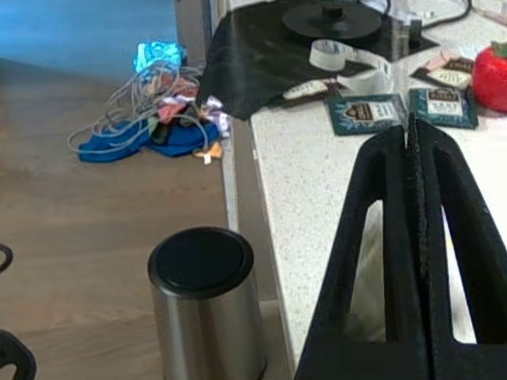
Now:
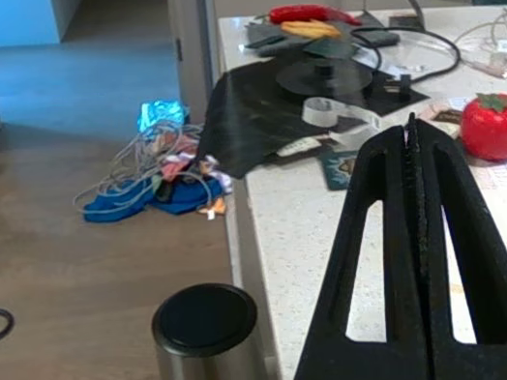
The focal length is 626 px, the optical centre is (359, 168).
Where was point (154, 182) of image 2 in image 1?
[150, 124]
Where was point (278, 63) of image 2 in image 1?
[284, 3]
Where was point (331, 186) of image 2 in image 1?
[338, 131]
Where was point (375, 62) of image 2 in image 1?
[384, 6]
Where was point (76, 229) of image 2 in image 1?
[71, 169]
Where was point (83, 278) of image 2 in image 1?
[78, 218]
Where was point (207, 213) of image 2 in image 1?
[203, 157]
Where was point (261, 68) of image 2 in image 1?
[266, 8]
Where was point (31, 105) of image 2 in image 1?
[24, 41]
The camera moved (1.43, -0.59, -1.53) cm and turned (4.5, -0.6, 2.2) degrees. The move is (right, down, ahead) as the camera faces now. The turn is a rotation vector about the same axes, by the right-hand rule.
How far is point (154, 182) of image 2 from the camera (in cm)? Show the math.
Same point in image 1: (150, 124)
Lens distortion: small
Corrected for the turn = (150, 124) rotated by (-4.5, 0.6, -2.2) degrees = (157, 181)
Parallax in x = 157 − 154 = 3 px, too small to triangulate
Estimated depth ≈ 214.5 cm
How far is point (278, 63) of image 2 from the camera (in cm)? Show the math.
Same point in image 1: (284, 3)
Lens distortion: small
Corrected for the turn = (284, 3) rotated by (-4.5, 0.6, -2.2) degrees = (287, 58)
Parallax in x = 287 − 278 = 9 px, too small to triangulate
Estimated depth ≈ 97.2 cm
